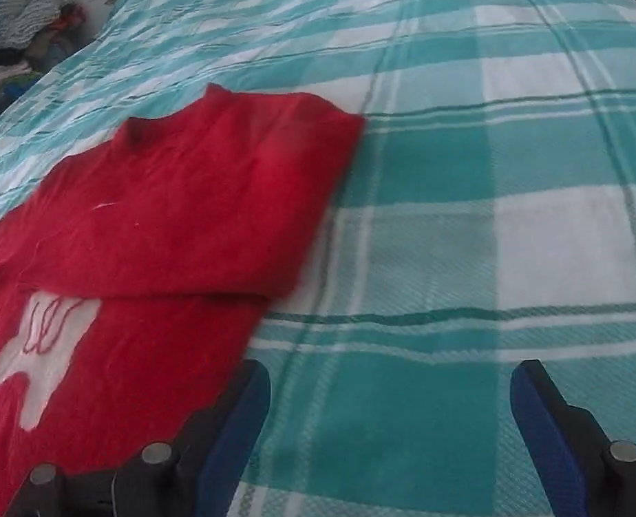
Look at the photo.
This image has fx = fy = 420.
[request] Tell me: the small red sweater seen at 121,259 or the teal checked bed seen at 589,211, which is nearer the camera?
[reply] The nearer one is the teal checked bed.
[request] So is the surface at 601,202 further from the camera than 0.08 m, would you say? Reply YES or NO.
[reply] YES
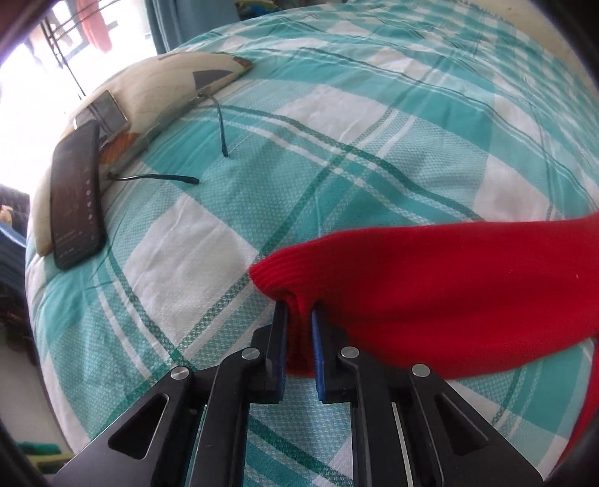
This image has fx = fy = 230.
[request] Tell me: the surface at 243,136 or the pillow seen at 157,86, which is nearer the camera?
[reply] The nearer one is the surface at 243,136.
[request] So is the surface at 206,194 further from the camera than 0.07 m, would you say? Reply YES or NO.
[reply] YES
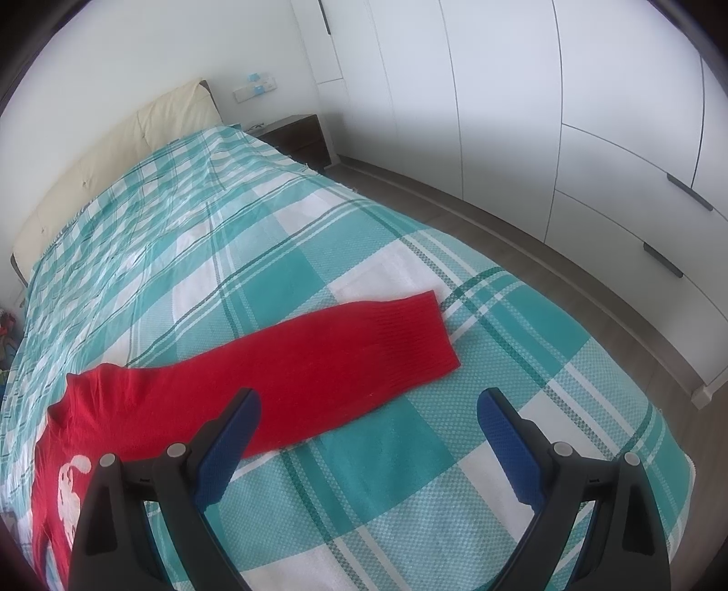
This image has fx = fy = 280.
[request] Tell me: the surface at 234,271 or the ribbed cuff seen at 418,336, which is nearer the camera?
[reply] The nearer one is the ribbed cuff seen at 418,336.
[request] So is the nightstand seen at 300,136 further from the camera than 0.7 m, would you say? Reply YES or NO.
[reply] YES
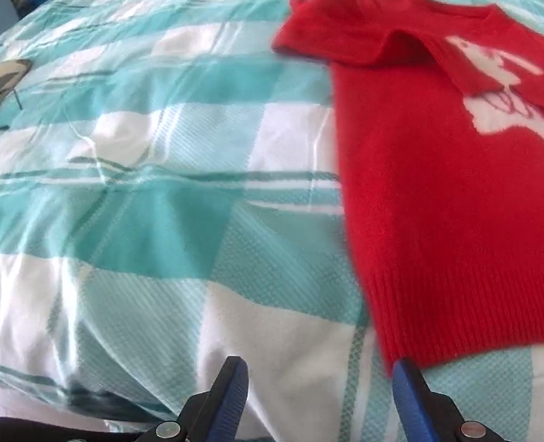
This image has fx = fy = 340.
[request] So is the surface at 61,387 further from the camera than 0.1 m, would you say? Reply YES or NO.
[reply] YES
